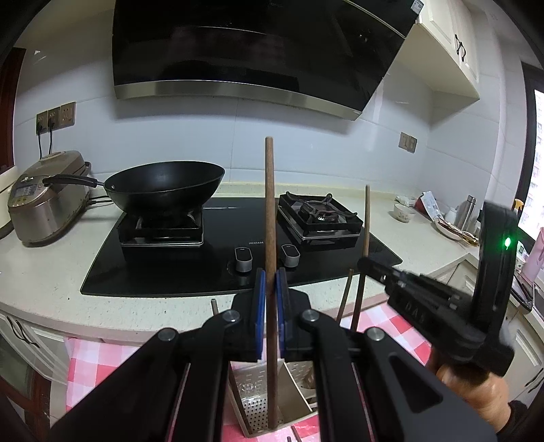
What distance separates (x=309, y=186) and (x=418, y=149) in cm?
81.8

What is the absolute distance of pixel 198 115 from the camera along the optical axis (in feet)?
2.127

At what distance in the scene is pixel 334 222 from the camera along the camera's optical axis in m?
0.589

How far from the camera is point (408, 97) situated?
2.729ft

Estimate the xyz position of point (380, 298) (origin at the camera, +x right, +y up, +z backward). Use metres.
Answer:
(0.254, -0.173, -0.419)

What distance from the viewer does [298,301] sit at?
0.304 feet

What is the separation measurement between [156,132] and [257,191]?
0.462 metres

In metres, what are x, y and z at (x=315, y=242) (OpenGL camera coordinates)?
(0.120, -0.050, -0.561)

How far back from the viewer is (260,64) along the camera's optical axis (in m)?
0.497

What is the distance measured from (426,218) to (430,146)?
1.682 ft

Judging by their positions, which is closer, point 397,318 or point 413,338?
point 413,338

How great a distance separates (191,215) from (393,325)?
578 millimetres

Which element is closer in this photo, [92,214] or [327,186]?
[92,214]

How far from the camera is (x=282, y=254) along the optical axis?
17.60 inches

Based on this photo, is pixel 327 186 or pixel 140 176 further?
pixel 327 186

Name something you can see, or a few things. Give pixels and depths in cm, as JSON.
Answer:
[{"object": "brown wooden chopstick", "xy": [269, 204], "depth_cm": 13.7}, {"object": "range hood", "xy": [258, 48], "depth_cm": 44.9}, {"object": "perforated utensil holder", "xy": [253, 401], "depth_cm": 24.8}, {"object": "black gas hob", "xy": [218, 272], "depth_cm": 40.3}, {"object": "bowl", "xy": [404, 213], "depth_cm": 79.7}, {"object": "wok", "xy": [163, 185], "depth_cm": 55.4}]

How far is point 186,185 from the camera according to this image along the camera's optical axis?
0.572m

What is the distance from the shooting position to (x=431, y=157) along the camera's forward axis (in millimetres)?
1021
